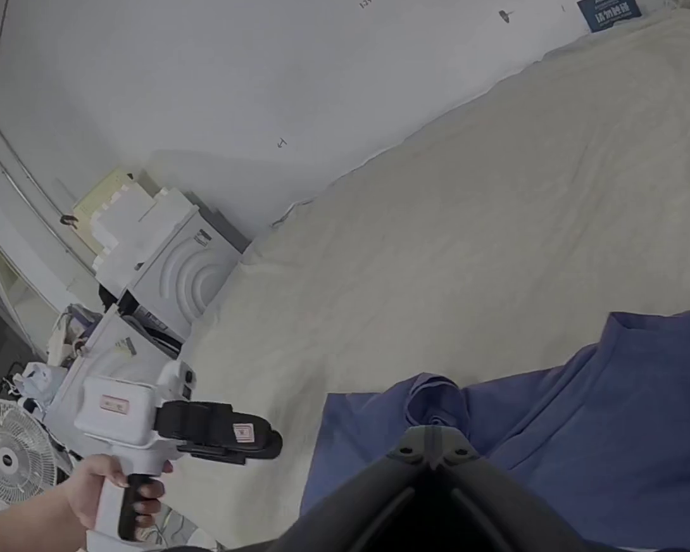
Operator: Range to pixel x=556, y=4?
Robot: around 72 cm
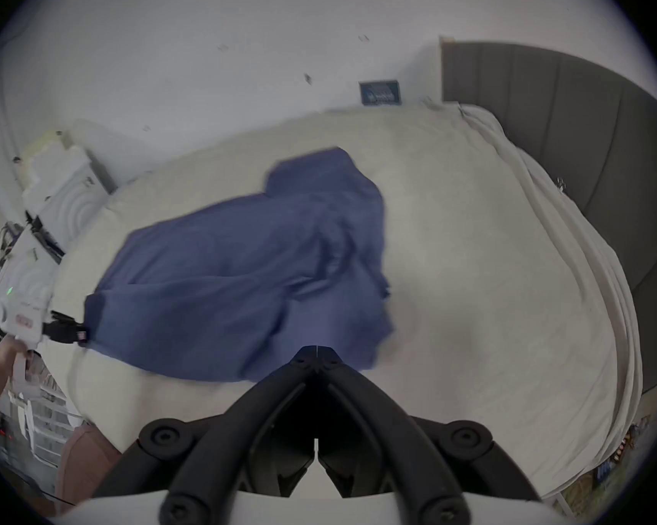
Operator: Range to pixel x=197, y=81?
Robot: around 67 cm
